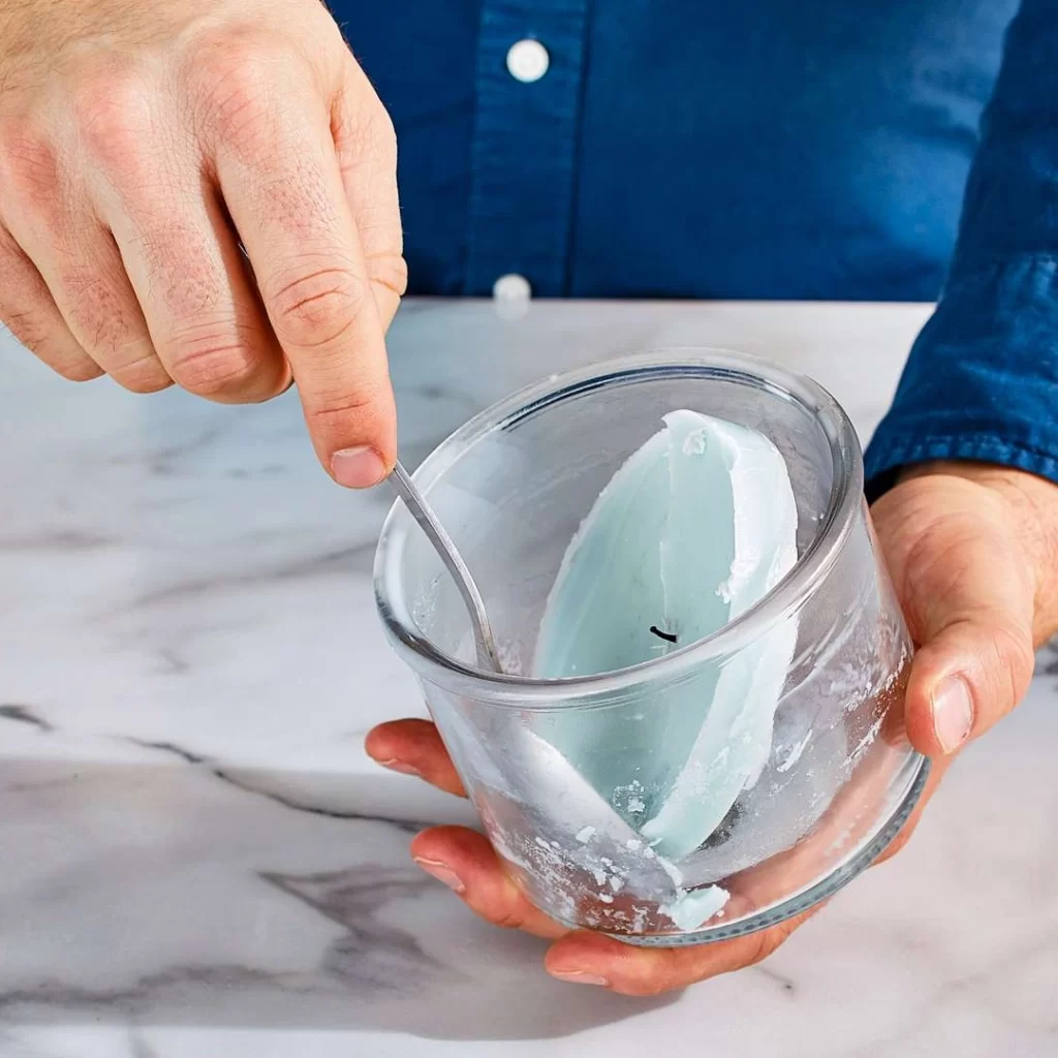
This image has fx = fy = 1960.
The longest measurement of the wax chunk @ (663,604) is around 86 mm.
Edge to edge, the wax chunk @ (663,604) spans 50 mm.
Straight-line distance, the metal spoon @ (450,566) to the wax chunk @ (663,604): 45 mm.
